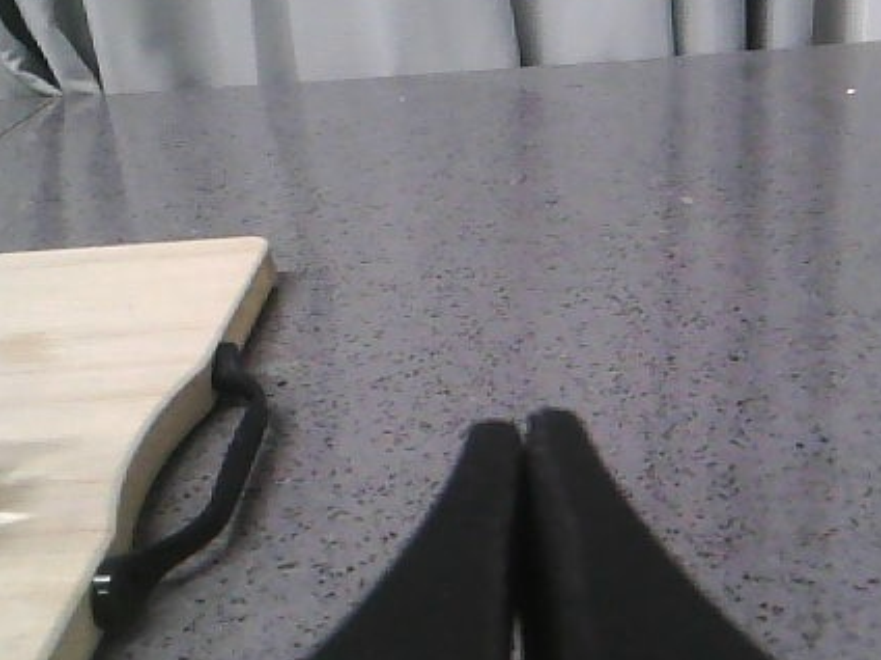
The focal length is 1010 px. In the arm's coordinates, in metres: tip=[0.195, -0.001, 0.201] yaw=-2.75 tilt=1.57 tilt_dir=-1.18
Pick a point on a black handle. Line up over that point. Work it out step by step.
Black handle: at (127, 575)
Going straight down, the gripper lands: below the image
Offset right in the image: about -0.095 m
Offset up in the image: about 0.088 m
Image right, in the arm's axes = (cos(yaw), sin(yaw)) = (cos(-2.75), sin(-2.75)) = (-0.924, -0.382)
Image up, in the arm's axes = (-sin(yaw), cos(yaw)) = (0.382, -0.924)
Move = offset right * image right + offset up * image up = -0.095 * (-0.924, -0.382) + 0.088 * (0.382, -0.924) = (0.121, -0.045) m
Goal = tip + move = (0.195, -0.001) + (0.121, -0.045) = (0.316, -0.046) m
Distance to move = sqrt(0.121^2 + (-0.045)^2) = 0.129 m
Already lined up (within 0.02 m)? 0.129 >= 0.02, so no
